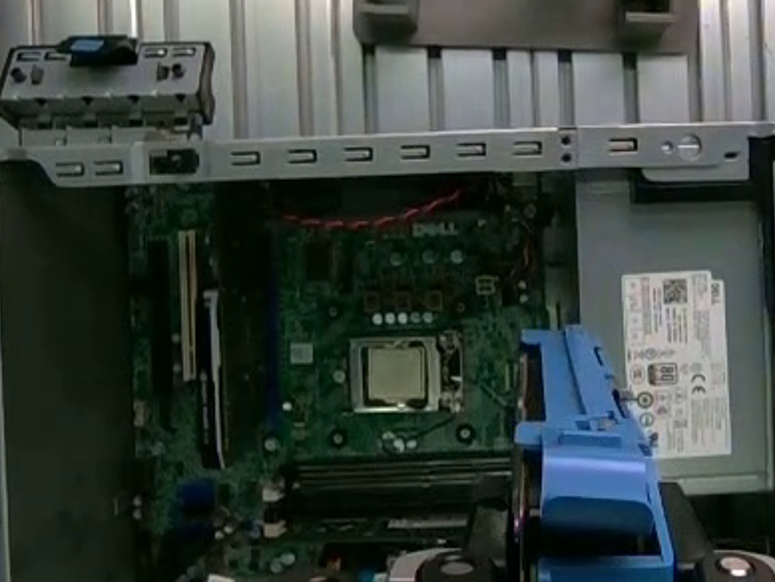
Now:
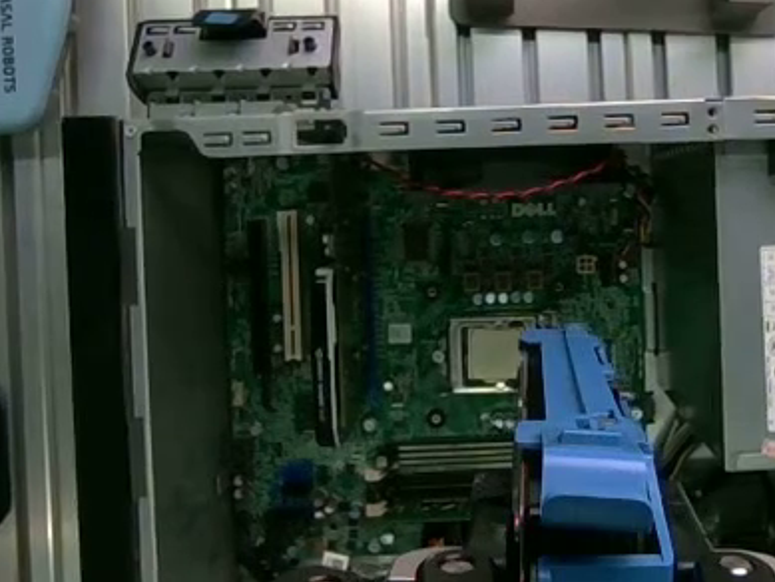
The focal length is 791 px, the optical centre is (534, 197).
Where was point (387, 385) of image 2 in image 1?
[286, 405]
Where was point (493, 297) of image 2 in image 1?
[392, 317]
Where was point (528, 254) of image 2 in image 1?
[430, 273]
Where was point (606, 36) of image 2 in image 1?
[512, 55]
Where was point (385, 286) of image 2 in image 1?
[286, 306]
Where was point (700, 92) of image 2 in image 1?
[606, 111]
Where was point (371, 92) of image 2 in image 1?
[276, 111]
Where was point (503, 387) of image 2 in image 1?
[404, 407]
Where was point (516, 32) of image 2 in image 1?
[422, 51]
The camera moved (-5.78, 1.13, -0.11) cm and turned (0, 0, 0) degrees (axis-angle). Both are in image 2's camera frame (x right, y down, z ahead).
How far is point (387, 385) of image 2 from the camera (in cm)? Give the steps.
Match in image 1: (286, 405)
Lens distortion: small
With the camera's turn undone = (286, 405) rotated by (0, 0, 0) degrees = (286, 405)
Shift in x = 286 − 387 = -101 px
Pixels from centre = 286 − 534 = -248 px
Depth = (focal length × move right − pixels from centre × move ahead) ÷ shift = (791 × (-5.78) − (-248) × (-0.11)) ÷ (-101) = (-4571.98 − 27.28) ÷ (-101) = -4599.26 ÷ (-101) = 45.5 cm
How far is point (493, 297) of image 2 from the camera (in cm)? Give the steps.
Match in image 1: (392, 317)
Lens distortion: small
With the camera's turn undone = (392, 317) rotated by (0, 0, 0) degrees = (392, 317)
Shift in x = 392 − 493 = -101 px
Pixels from centre = 392 − 534 = -142 px
Depth = (focal length × move right − pixels from centre × move ahead) ÷ shift = (791 × (-5.78) − (-142) × (-0.11)) ÷ (-101) = (-4571.98 − 15.62) ÷ (-101) = -4587.6 ÷ (-101) = 45.4 cm
